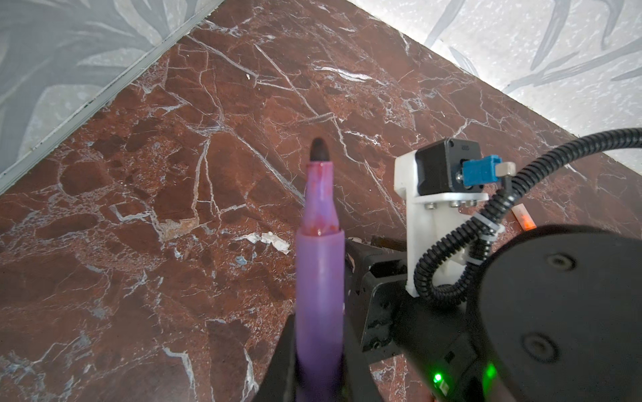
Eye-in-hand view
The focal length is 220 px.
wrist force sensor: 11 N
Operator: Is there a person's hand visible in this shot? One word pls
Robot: No
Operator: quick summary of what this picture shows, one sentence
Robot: A gripper holds a purple marker with a dark tip above a reddish-brown marbled surface, with black robot parts and a ribbed cable on the right.
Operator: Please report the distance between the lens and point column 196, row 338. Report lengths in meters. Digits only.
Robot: 0.188
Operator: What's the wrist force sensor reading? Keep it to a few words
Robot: 11 N
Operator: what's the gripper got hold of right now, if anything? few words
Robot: A purple marker
